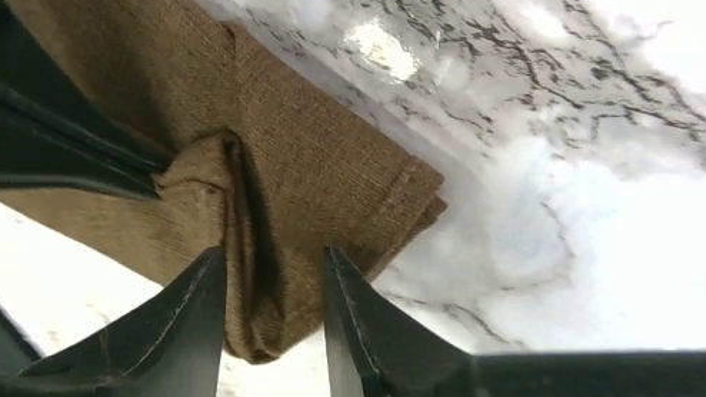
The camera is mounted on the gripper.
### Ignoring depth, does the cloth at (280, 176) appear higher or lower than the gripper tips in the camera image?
The cloth at (280, 176) is higher in the camera image.

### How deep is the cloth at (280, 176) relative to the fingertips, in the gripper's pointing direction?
It's 24 millimetres.

